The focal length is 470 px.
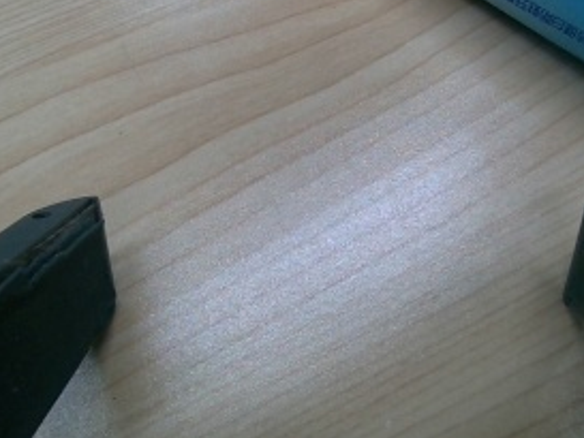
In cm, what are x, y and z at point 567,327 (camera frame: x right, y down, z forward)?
(5.7, 2.3, 9.4)

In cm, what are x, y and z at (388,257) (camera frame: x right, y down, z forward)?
(2.1, 0.8, 10.0)

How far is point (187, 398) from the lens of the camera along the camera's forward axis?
91mm

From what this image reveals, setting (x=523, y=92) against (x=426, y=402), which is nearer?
(x=426, y=402)

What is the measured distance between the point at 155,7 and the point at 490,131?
9.6cm

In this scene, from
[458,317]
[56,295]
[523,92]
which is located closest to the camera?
[56,295]

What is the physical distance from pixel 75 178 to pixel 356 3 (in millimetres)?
87

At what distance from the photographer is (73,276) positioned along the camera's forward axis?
0.074m

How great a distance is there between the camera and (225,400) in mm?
90

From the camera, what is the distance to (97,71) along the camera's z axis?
12.1cm

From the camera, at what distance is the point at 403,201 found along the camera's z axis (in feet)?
0.346

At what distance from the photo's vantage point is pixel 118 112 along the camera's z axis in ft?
0.382

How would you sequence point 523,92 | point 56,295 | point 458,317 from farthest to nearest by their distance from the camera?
point 523,92, point 458,317, point 56,295

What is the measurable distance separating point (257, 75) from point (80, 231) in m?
0.064

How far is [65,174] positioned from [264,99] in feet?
0.165

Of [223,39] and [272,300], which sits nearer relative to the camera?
[272,300]

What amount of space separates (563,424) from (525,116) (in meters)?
0.071

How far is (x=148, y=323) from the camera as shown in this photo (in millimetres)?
96

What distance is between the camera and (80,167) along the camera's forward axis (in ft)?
0.362

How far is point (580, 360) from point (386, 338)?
40mm

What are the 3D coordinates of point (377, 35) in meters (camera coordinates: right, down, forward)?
(0.023, -0.050, 0.125)

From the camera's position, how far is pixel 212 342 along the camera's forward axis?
9.4cm

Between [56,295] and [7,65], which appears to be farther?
[7,65]
